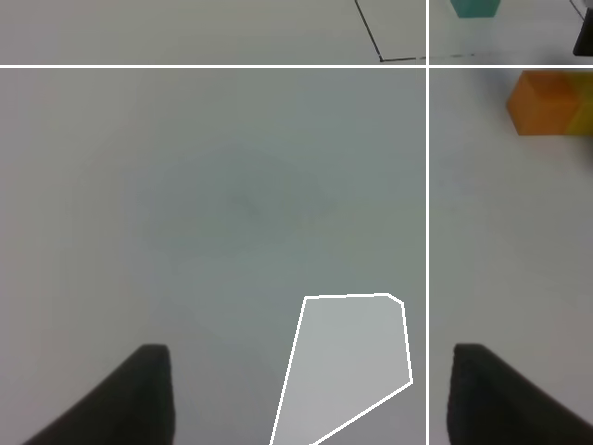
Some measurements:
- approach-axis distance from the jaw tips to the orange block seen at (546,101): 29.7 centimeters
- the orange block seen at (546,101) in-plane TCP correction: right: 20.3 centimeters / up: 1.3 centimeters
